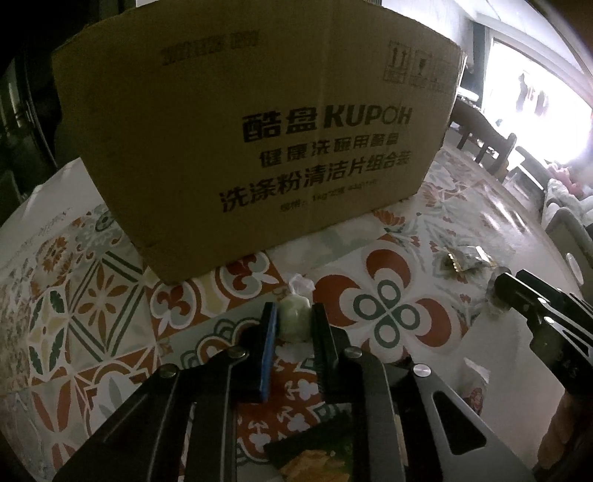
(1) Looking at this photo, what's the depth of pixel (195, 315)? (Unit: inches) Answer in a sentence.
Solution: Pixel (195, 315) sits 5.0 inches from the camera.
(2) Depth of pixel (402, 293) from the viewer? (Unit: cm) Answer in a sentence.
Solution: In camera coordinates, pixel (402, 293) has a depth of 13.8 centimeters.
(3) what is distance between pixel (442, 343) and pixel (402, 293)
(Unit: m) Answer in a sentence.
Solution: As the crow flies, pixel (442, 343) to pixel (402, 293) is 0.045 meters.
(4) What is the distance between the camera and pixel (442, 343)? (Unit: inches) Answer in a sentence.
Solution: Pixel (442, 343) has a depth from the camera of 4.6 inches.
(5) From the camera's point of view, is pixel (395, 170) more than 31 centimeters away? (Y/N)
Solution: N
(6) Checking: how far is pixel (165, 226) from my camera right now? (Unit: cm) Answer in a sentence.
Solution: In camera coordinates, pixel (165, 226) has a depth of 9.7 centimeters.
